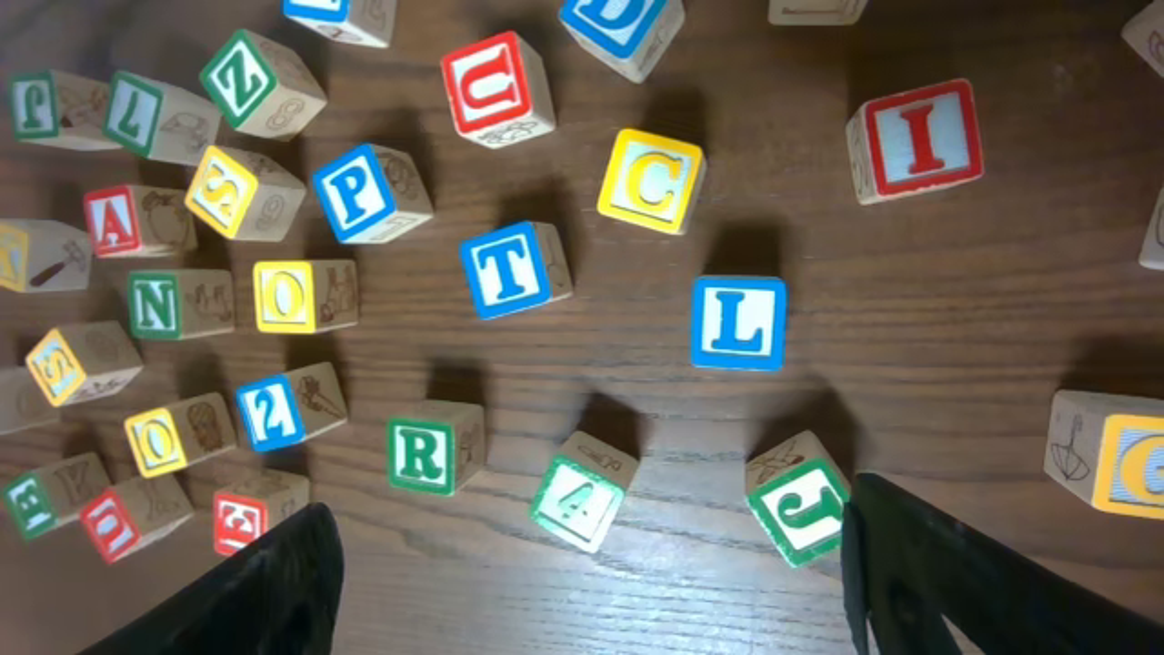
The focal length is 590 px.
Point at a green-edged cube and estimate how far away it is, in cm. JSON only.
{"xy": [439, 443], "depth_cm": 23.2}
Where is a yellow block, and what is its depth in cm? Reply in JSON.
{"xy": [657, 162], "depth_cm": 19.7}
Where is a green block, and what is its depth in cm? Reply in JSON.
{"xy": [797, 501], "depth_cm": 19.7}
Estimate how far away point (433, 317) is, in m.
0.260
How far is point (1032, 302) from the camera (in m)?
0.198
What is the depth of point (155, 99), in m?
0.250
